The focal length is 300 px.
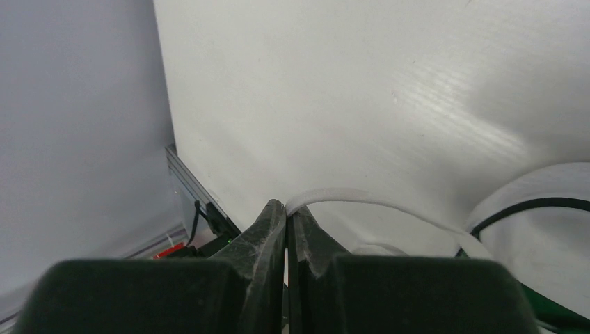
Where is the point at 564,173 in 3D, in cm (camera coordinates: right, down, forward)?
(11.5, 0.3, 12.5)

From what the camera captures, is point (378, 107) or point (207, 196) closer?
point (378, 107)

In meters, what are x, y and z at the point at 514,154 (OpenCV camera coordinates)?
(0.120, -0.006, 0.161)

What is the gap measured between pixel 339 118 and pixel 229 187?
29.1 cm

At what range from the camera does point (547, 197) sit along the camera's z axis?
12.5cm

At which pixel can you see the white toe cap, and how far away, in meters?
(549, 230), 0.125 meters

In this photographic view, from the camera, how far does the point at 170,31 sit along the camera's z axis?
0.44 meters

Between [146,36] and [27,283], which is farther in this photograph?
[27,283]

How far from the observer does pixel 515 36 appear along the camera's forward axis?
0.14m

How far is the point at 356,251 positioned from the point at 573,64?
8.40 inches

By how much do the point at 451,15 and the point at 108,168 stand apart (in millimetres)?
661

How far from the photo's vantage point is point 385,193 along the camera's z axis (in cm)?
24.1

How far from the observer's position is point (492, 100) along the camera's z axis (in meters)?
0.16

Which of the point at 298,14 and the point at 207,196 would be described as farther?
the point at 207,196

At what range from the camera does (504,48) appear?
146mm

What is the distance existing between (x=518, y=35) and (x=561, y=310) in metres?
0.13

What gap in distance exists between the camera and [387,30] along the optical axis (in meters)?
0.19

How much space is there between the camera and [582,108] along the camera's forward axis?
13.4 cm
